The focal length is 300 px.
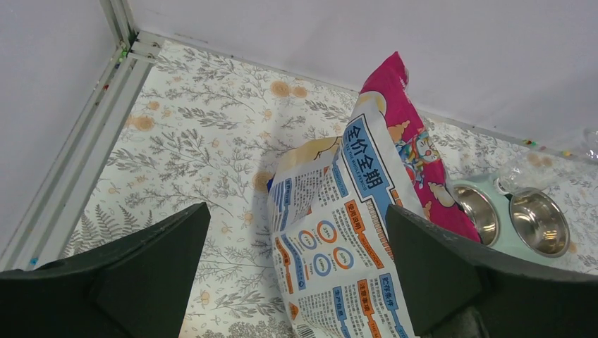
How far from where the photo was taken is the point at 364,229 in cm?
27.9

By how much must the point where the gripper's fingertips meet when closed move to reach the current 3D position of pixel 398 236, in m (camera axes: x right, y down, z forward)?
(0.046, 0.010, -0.016)

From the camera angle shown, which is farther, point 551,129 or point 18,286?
point 551,129

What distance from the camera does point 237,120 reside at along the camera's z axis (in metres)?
0.551

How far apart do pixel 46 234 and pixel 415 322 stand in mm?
503

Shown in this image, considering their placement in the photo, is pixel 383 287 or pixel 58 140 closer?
pixel 383 287

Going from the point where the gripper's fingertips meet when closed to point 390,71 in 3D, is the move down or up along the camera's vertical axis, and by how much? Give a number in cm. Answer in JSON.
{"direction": "up", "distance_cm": 11.4}

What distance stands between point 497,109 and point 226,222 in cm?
61.8

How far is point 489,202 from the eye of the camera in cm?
55.6

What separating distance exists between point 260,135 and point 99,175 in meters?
0.263

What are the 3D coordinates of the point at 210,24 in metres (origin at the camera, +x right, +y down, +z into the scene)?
(-0.166, -0.273, 0.555)

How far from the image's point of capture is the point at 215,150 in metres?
0.518

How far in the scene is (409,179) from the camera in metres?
0.259

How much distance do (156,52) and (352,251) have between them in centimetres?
52.4

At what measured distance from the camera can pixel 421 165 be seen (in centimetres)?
25.1

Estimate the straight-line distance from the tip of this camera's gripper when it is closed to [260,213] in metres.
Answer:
0.353

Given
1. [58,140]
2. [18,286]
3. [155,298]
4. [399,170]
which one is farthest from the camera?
[58,140]

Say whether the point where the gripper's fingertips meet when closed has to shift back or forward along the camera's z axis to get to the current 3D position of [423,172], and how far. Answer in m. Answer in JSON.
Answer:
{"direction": "forward", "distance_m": 0.100}

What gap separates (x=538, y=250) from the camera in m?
0.543

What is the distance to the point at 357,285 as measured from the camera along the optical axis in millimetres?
290

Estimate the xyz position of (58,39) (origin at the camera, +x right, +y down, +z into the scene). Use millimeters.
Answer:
(-344, -189, 425)

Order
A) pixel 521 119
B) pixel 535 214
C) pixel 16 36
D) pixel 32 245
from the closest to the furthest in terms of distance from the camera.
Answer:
pixel 16 36 < pixel 32 245 < pixel 535 214 < pixel 521 119

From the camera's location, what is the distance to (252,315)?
1.416 feet

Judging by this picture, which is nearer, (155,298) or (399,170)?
(155,298)

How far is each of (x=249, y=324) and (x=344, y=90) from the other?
0.476 metres

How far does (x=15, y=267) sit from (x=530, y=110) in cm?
94.5

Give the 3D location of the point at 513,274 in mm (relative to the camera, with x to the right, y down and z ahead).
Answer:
(46, 22, 65)
